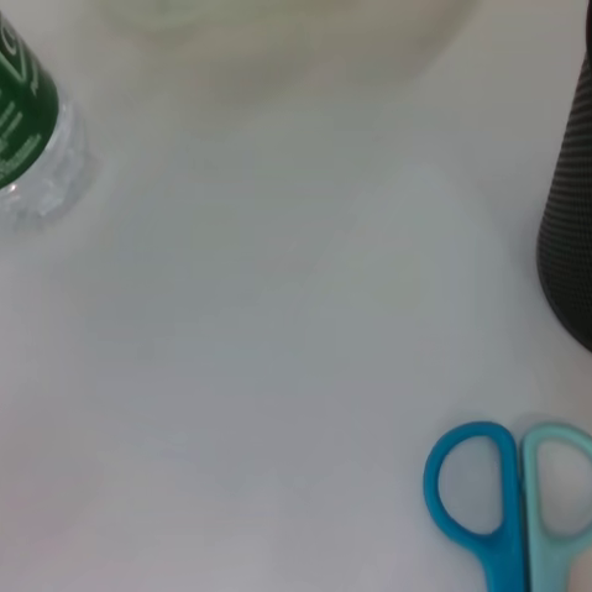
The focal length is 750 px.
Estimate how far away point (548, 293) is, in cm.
22.9
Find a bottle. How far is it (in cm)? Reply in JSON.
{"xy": [14, 160], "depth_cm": 23.5}
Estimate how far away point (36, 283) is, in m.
0.26
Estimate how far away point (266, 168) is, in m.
0.26
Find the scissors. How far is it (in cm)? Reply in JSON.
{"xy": [522, 543], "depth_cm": 20.6}
